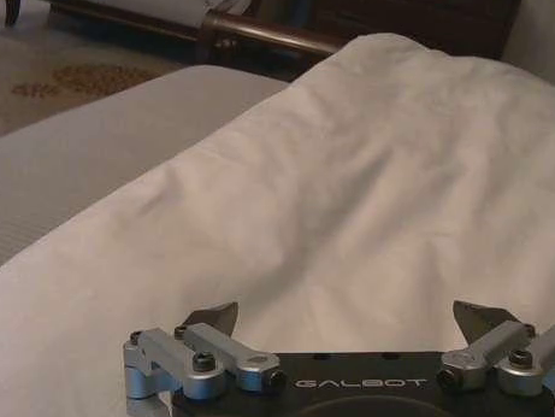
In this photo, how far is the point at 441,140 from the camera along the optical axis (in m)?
0.59

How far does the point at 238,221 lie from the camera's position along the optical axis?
33.6 centimetres

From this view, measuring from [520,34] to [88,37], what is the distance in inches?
109.95

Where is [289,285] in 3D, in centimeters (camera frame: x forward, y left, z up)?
(31.1, -0.8, -5.0)

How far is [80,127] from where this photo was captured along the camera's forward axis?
92.7cm

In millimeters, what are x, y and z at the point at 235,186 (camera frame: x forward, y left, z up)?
(370, 31, 17)

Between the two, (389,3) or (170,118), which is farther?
(389,3)

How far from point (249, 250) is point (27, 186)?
53.0cm

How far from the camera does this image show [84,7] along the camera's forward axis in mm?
2956

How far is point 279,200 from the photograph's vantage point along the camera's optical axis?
1.202 feet

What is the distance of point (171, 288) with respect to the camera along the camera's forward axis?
25.5 centimetres

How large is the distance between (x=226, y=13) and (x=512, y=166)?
1.18 metres

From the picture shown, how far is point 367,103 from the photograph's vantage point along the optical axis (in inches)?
26.61

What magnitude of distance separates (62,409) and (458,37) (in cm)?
280.5

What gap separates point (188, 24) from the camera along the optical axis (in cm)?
275.4

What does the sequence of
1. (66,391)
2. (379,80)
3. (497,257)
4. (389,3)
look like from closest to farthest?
1. (66,391)
2. (497,257)
3. (379,80)
4. (389,3)

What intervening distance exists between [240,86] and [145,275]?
1.12m

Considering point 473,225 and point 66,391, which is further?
point 473,225

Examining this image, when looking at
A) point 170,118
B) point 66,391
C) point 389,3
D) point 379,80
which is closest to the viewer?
point 66,391

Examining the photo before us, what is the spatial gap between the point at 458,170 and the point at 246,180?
26.3cm

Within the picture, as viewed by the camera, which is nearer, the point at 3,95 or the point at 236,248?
the point at 236,248

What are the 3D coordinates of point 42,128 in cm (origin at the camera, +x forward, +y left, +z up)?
(89.0, 41.9, 14.4)

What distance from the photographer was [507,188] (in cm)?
49.1
